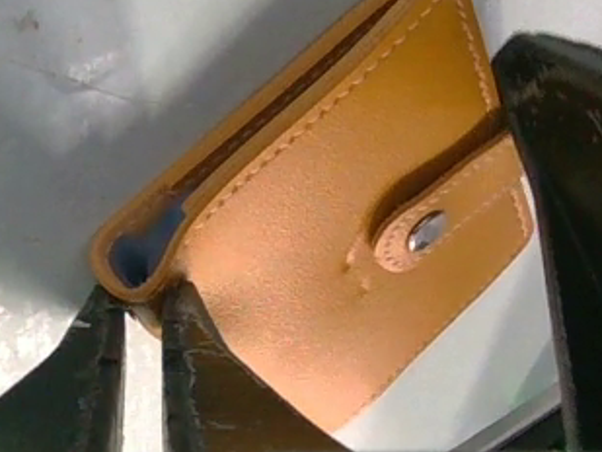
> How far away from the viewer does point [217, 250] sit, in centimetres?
about 13.9 cm
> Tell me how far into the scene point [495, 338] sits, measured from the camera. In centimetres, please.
about 31.0 cm
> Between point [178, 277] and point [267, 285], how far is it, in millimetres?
about 22 mm
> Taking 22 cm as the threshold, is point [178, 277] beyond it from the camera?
no
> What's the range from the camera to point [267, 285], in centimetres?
about 15.3 cm
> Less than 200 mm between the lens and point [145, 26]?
yes
